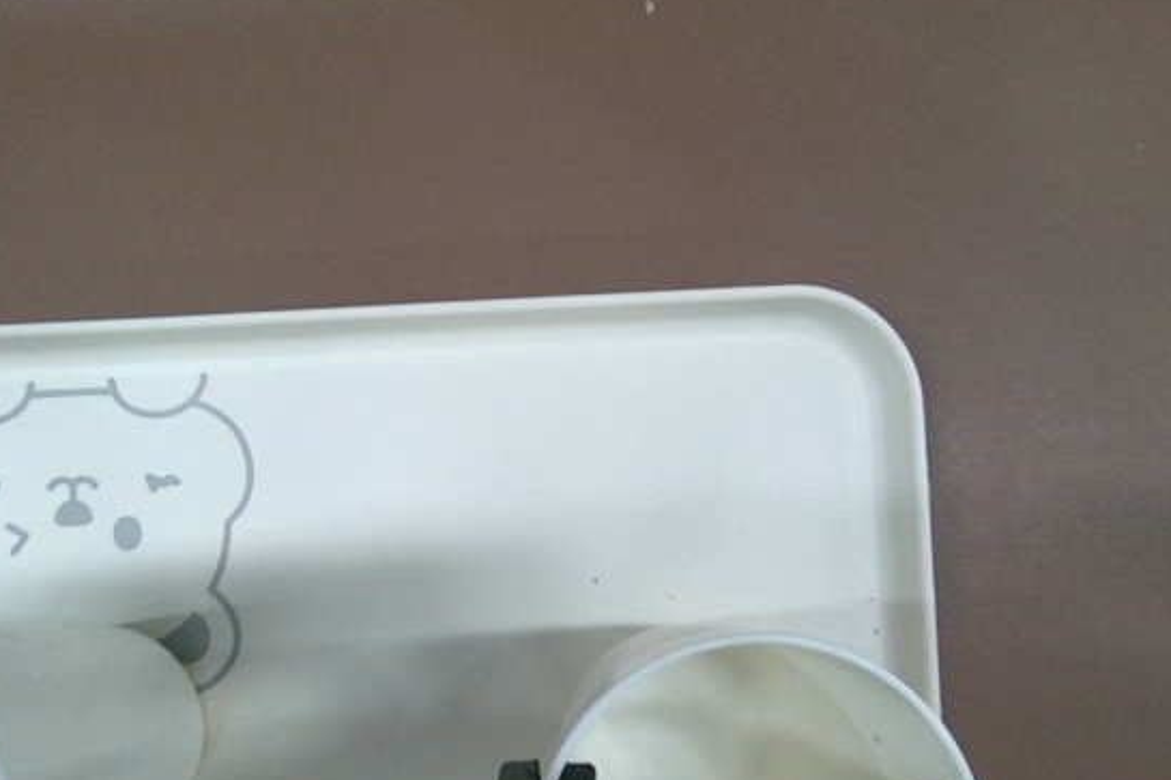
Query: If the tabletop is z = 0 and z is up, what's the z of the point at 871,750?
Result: About 5.4 centimeters.
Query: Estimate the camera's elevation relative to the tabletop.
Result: About 23.3 centimeters.
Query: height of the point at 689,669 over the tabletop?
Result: About 2.0 centimeters.
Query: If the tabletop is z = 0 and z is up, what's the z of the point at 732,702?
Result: About 2.1 centimeters.
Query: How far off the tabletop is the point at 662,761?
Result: About 1.8 centimeters.
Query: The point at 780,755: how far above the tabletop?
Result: About 2.6 centimeters.
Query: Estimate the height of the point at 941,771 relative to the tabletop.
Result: About 7.8 centimeters.
